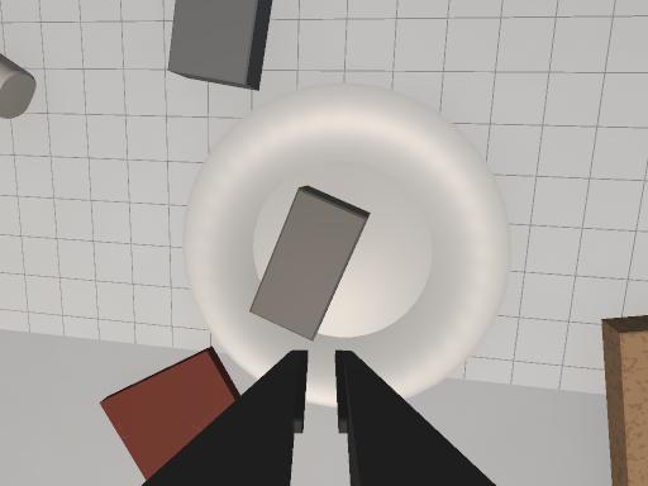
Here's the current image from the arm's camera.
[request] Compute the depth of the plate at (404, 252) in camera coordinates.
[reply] 255 millimeters
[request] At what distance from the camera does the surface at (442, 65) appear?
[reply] 238 millimeters
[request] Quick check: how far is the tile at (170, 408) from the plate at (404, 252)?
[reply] 183 millimeters
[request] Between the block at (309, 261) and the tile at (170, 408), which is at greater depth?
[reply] the tile
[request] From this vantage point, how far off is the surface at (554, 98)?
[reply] 233 millimeters
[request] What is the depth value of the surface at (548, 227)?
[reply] 244 millimeters
